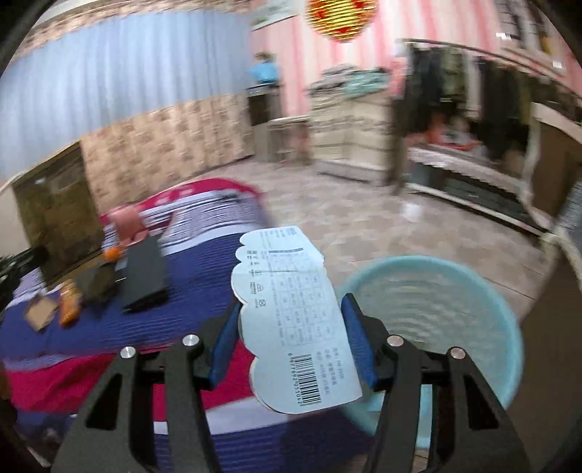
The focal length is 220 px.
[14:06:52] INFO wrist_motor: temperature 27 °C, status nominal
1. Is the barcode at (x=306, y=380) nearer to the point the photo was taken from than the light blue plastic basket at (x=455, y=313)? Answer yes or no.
yes
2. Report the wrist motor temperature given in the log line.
27 °C
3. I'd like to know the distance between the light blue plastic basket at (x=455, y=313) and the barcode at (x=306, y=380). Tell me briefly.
approx 30.8 centimetres
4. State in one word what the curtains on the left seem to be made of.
Fabric
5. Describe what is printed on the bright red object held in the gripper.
The held object is white, with small print and a barcode.
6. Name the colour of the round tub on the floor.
Light teal
